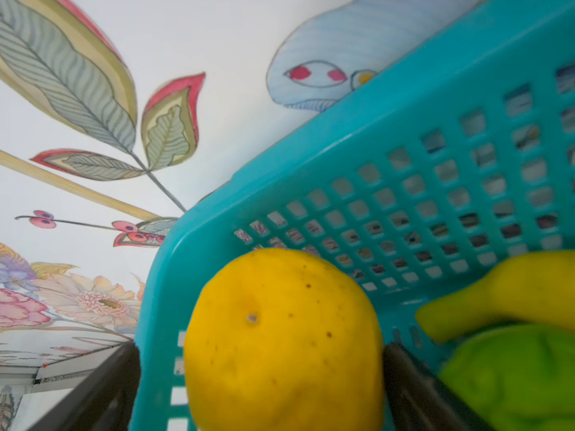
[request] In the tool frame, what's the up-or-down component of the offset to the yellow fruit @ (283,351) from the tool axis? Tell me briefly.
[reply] 1.4 centimeters up.
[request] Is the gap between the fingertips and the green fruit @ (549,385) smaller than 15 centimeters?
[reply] yes
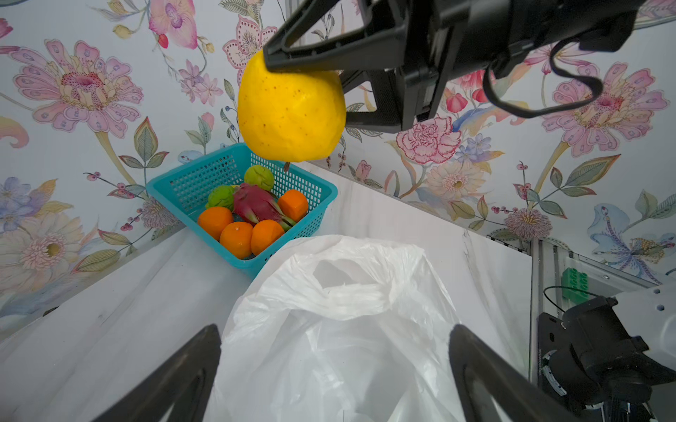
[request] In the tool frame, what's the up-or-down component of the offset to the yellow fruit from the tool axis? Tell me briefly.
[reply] 7.0 centimeters up.
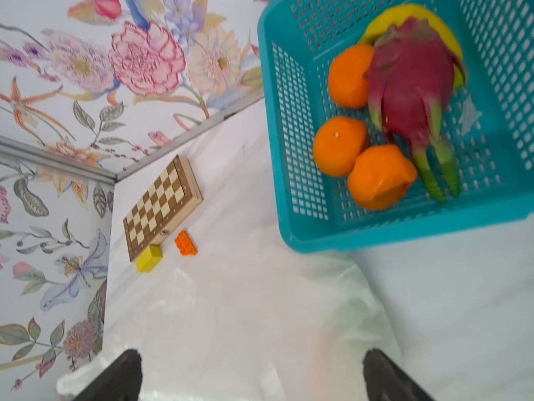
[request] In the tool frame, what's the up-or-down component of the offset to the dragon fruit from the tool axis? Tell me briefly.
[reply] 8.0 centimeters up.
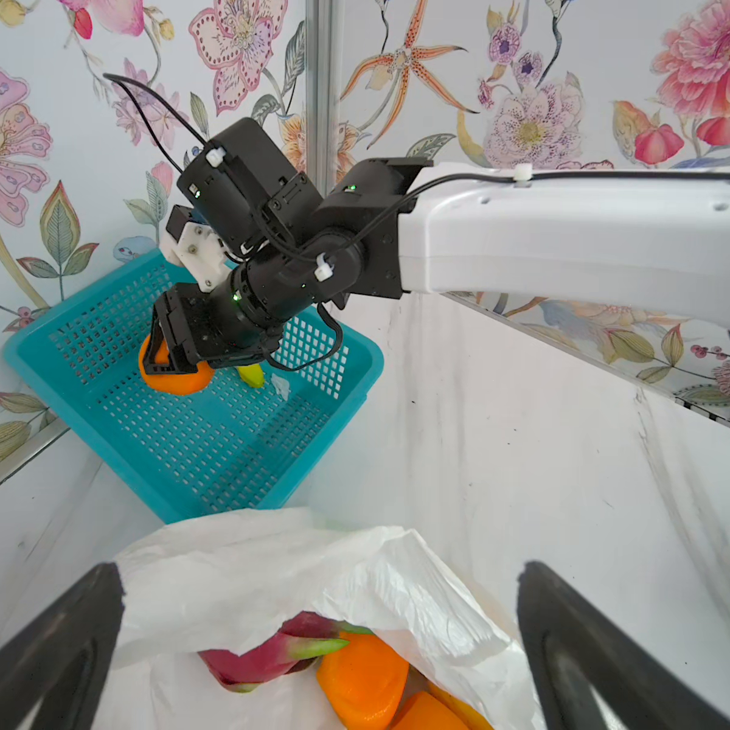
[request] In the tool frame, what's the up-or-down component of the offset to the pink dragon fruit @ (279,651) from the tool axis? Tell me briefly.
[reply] 22.9 centimeters down.
